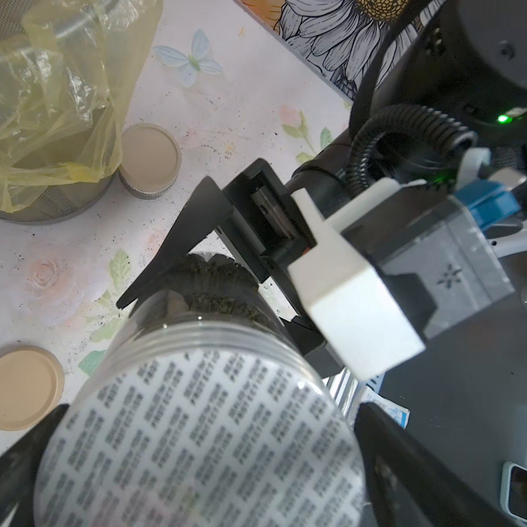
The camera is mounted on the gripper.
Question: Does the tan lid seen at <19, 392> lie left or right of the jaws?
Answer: Left

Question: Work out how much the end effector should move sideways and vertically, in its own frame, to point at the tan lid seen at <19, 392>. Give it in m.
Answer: 0.222 metres to the left / 0.187 metres down

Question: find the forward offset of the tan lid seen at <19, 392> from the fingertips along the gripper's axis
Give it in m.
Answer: 0.166 metres

